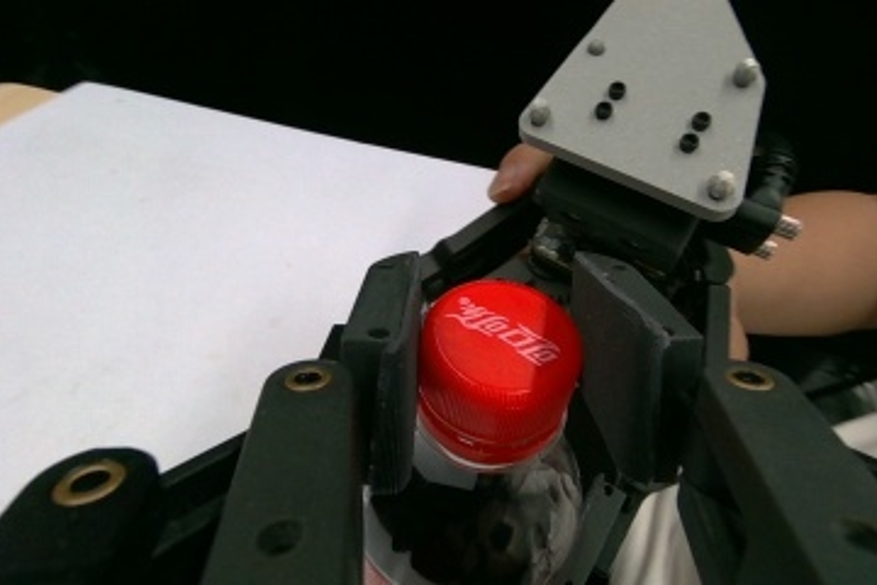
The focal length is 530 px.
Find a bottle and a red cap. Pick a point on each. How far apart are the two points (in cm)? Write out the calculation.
Bottle: pixel (476, 525), depth ≈ 13.7 cm
Red cap: pixel (500, 347), depth ≈ 10.2 cm
Gap in the image plane ≈ 5.0 cm
Depth gap = 13.7 - 10.2 = 3.5 cm
Total distance = sqrt(gap in the image plane^2 + depth gap^2) = sqrt(5.0^2 + 3.5^2) = 6.1 cm
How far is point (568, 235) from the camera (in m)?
0.179
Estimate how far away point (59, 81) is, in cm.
113.7
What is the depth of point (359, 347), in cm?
8.1
